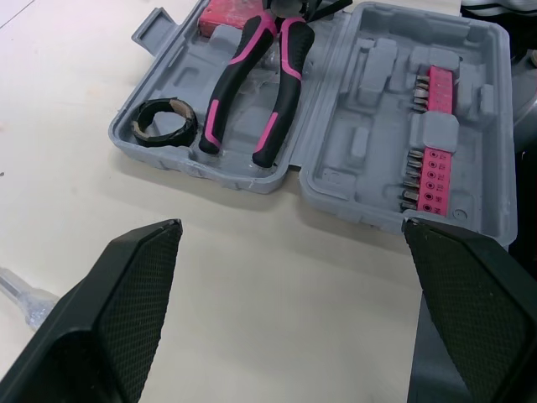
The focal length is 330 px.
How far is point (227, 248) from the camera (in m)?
0.200
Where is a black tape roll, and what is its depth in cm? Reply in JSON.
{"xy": [183, 136], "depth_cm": 22.3}
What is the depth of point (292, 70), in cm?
21.2
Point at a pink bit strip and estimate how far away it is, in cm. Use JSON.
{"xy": [267, 23], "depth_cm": 23.3}
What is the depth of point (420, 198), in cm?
19.4
